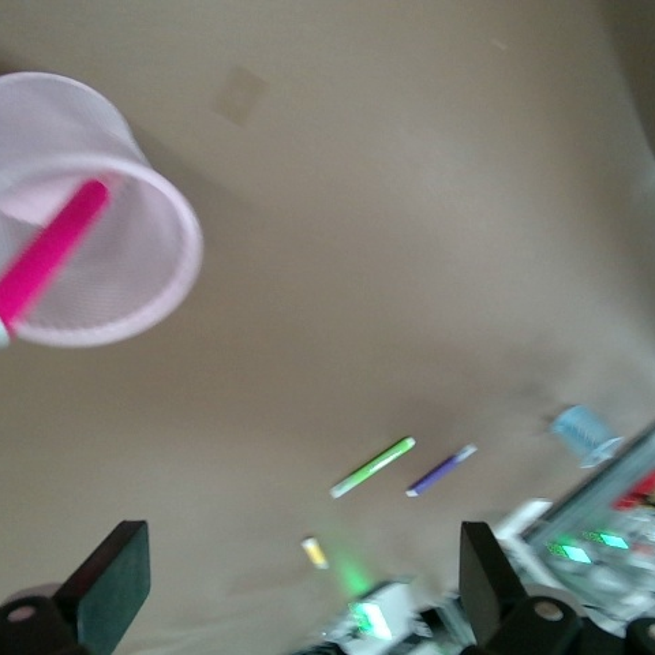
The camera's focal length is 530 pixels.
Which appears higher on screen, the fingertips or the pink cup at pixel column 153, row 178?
the pink cup at pixel column 153, row 178
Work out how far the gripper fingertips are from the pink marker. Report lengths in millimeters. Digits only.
157
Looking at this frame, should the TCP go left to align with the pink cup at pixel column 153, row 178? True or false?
true
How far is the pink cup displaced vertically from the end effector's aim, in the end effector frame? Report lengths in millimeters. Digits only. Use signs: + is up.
119
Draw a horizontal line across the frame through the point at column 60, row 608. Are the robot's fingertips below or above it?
above
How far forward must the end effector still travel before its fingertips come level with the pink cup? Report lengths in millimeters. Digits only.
53
